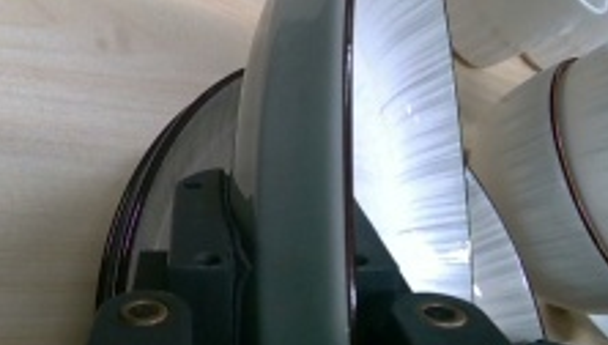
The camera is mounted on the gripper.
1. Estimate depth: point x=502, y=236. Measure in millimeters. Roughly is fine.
That's 246 mm.
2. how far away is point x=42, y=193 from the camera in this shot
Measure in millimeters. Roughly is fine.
It's 161 mm away.
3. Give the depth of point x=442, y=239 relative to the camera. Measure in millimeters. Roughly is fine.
The camera is 226 mm from point x=442, y=239.
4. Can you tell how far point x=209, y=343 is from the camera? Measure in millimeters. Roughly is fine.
Somewhere near 79 mm.
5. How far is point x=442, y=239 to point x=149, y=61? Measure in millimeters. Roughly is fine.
They're about 123 mm apart.
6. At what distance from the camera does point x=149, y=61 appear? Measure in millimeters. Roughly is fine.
I'd say 204 mm.
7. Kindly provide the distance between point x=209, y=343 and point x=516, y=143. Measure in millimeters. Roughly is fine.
I get 213 mm.
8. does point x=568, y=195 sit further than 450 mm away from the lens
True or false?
false
